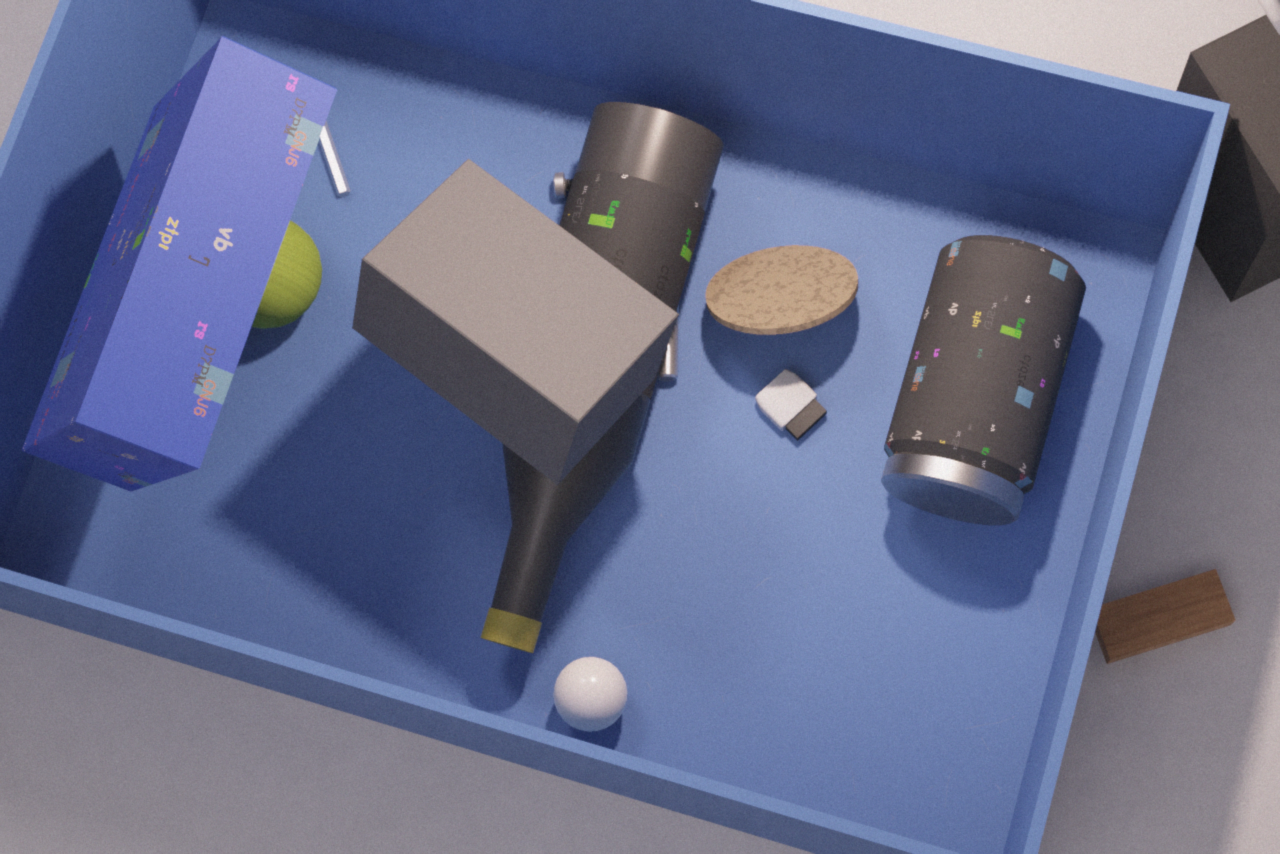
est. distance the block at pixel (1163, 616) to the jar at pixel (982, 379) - 17 cm.
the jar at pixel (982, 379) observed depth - 116 cm.
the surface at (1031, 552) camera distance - 122 cm.
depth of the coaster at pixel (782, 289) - 124 cm.
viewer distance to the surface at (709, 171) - 122 cm.
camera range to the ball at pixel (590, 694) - 118 cm.
